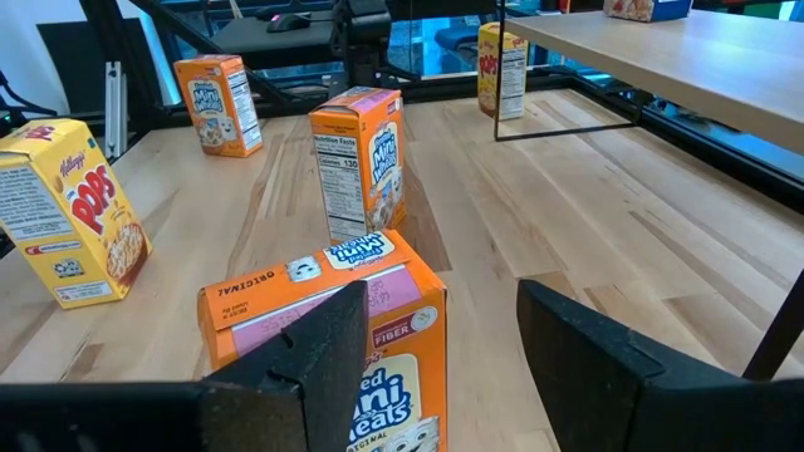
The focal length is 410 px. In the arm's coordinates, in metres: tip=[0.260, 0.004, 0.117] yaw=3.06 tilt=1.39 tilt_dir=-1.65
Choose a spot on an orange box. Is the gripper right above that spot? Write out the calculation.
Orange box: pixel (410, 350)
Spot straight below the gripper: below the image
Offset right in the image: about -0.012 m
Offset up in the image: about 0.011 m
Image right, in the arm's axes = (cos(yaw), sin(yaw)) = (cos(3.06), sin(3.06)) = (-0.997, 0.082)
Image up, in the arm's axes = (-sin(yaw), cos(yaw)) = (-0.082, -0.997)
Move = offset right * image right + offset up * image up = -0.012 * (-0.997, 0.082) + 0.011 * (-0.082, -0.997) = (0.011, -0.012) m
Goal = tip + move = (0.260, 0.004) + (0.011, -0.012) = (0.271, -0.008) m
Length of the move = sqrt(0.011^2 + (-0.012)^2) = 0.016 m
Lined up (within 0.02 m)? 0.016 < 0.02, so yes
